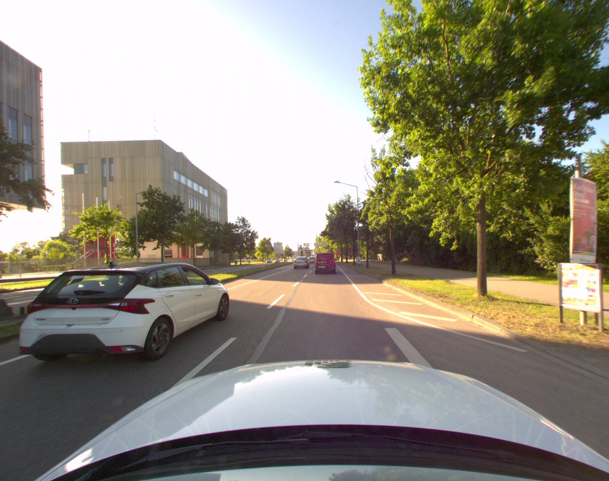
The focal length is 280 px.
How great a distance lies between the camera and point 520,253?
1722 centimetres

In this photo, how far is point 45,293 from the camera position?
390cm

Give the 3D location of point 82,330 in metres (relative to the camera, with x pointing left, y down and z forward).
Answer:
(2.44, 0.99, 3.30)

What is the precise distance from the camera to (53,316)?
335 cm

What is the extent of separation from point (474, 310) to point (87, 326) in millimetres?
7103

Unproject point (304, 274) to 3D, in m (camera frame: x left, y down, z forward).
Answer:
(-0.10, 2.79, 23.19)

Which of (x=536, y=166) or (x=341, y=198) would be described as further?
(x=341, y=198)

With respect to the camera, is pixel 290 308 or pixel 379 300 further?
pixel 379 300

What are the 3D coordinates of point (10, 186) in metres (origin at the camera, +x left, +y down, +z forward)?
(19.53, -3.51, 20.62)

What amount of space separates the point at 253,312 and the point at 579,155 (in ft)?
26.3

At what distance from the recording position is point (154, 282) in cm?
491

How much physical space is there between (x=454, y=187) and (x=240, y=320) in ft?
28.6

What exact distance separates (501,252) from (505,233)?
200 centimetres

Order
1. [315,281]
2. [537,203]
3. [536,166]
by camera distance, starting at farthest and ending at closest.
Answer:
[315,281]
[537,203]
[536,166]

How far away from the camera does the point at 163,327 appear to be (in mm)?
4506

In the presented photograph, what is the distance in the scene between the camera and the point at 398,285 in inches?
476

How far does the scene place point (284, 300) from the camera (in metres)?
9.75

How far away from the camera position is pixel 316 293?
37.9 feet

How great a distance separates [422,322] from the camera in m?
6.11

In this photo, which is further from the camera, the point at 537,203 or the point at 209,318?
the point at 537,203

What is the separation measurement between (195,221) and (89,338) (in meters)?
45.5

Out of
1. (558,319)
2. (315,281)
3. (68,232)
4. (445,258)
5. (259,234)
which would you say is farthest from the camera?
(259,234)

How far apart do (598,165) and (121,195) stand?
6286 centimetres
